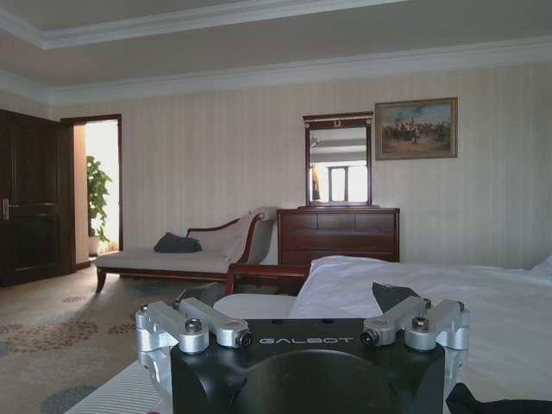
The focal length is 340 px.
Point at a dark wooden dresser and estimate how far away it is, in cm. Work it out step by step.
Position in the image: (311, 233)
Edge pixels: (279, 235), (398, 235)
Span in pixels = 398 − 279 = 119 px
Physical span ≈ 108.3 cm
Distance = focal length × physical span ÷ span in pixels = 340 × 108.3 ÷ 119 = 309.4 cm
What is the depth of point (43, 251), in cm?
396.3
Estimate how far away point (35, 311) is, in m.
2.791
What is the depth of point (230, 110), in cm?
376.7
